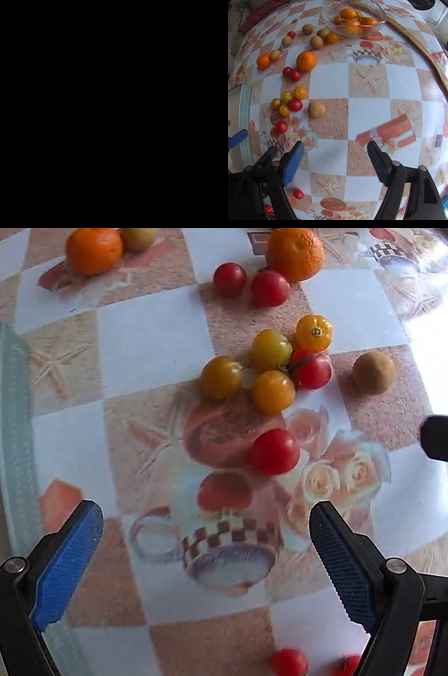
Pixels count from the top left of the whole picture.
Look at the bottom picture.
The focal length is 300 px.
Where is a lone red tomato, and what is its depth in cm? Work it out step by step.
Pixel: (274, 452)
Endpoints: (256, 471), (292, 436)
Span in the image = sqrt((292 - 256)**2 + (471 - 436)**2) = 50 px
Physical span ~ 2.4 cm
Depth = focal length * physical span / span in the image = 300 * 2.4 / 50 = 14.4 cm
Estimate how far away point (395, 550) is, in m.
0.135
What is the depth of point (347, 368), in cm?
16.0
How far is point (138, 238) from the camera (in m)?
0.166
